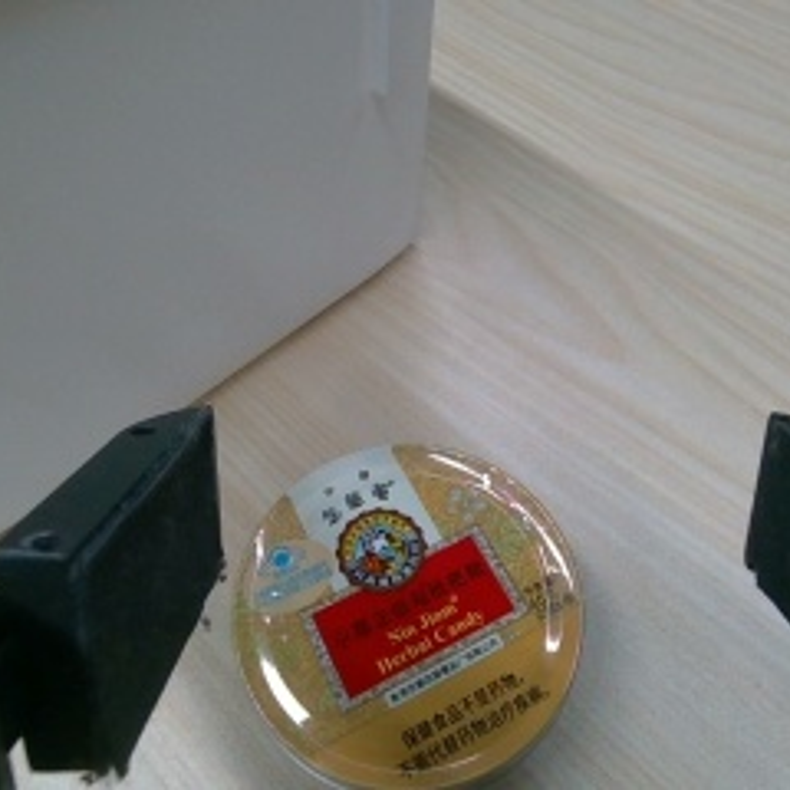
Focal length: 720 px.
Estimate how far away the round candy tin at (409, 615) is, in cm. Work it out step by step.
Real span ~ 6.8 cm
Opposite edges: (235, 615), (580, 615)
Span in the image = 580 - 235 = 345 px
Distance from the camera = focal length * real span / span in the image = 720 * 6.8 / 345 = 14.2 cm
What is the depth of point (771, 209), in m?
0.24
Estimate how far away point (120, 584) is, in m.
0.07
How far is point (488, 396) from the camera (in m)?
0.20
